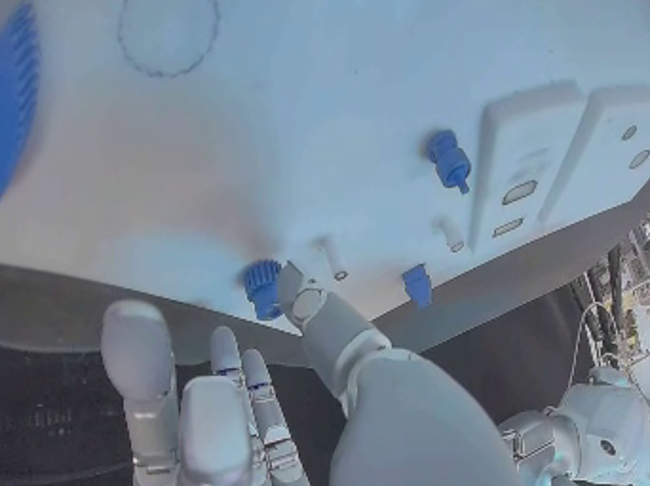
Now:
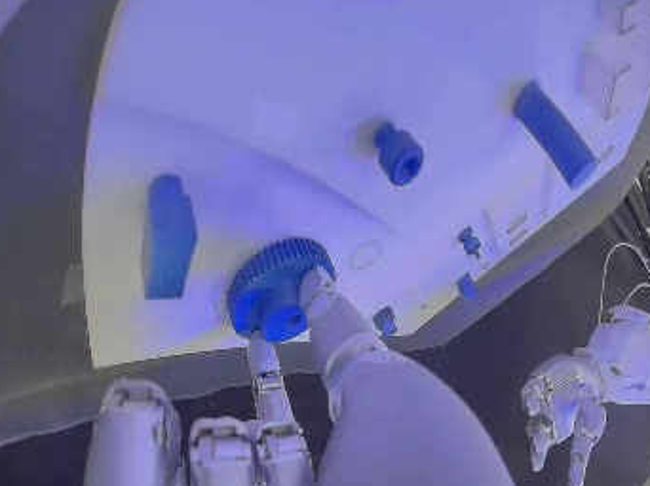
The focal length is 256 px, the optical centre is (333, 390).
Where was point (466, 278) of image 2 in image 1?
[420, 271]
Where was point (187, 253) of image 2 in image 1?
moved
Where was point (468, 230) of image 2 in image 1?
[451, 137]
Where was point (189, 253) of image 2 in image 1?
moved
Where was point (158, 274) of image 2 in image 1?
moved
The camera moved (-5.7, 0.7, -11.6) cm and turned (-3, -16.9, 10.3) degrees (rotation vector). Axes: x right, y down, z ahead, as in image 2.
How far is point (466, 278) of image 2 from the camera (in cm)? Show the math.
Same point in image 1: (420, 271)
Lens distortion: too large to triangulate
Depth ≈ 27.1 cm
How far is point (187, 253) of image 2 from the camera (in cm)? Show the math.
Same point in image 1: it moved, so can't triangulate
Depth ≈ 6.0 cm
